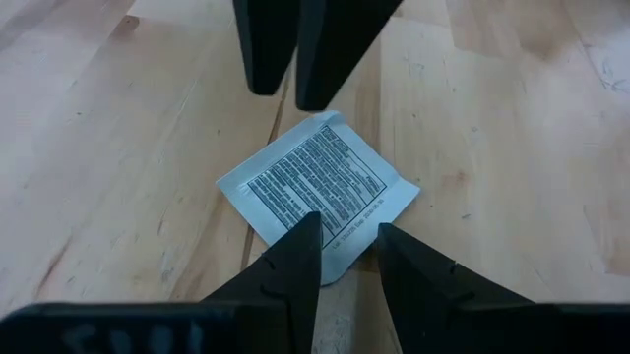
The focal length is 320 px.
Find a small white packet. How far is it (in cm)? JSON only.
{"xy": [318, 171], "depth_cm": 11.0}
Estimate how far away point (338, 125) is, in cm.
12.1
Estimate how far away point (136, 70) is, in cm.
12.1
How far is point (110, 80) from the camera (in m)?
0.118
